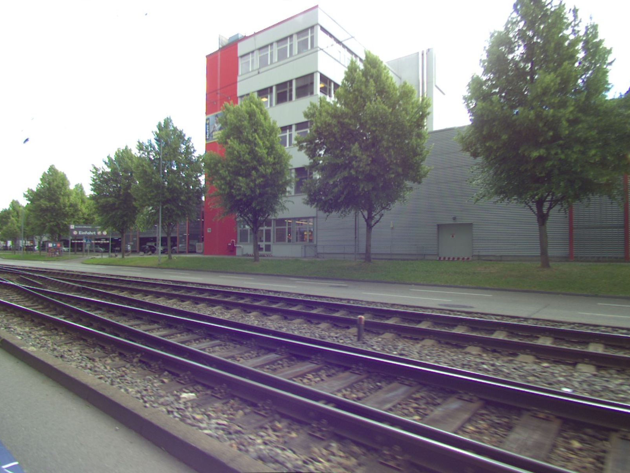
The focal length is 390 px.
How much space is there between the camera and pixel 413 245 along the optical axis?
29735mm

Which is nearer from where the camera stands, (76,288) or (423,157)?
(76,288)

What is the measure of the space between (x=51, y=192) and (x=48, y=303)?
53.1m

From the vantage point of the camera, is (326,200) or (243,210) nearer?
(326,200)

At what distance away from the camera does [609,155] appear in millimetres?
17208

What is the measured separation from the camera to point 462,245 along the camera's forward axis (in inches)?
1103

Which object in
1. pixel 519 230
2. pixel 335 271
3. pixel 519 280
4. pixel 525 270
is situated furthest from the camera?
pixel 519 230

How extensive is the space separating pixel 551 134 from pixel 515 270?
6069 millimetres

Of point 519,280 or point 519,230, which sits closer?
point 519,280

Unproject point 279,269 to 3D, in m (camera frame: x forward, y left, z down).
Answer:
(26.45, 2.44, 2.18)

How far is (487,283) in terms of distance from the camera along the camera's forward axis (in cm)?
1794

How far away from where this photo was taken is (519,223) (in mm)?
25868

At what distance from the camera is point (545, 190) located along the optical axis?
17.1m

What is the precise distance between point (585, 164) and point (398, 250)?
1419 cm

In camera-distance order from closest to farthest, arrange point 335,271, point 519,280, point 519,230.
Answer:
point 519,280 < point 335,271 < point 519,230

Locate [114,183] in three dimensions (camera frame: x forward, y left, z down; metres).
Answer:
(39.17, 20.68, -5.24)

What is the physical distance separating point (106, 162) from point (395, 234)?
31128 mm

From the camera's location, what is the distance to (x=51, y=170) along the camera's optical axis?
53.4m

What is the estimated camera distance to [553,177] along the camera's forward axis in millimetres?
17530

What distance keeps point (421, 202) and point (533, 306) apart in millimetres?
19226

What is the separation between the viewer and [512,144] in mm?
21155

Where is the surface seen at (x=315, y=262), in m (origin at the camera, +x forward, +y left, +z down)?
(27.91, 0.02, 1.81)

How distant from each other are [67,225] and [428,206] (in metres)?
50.0
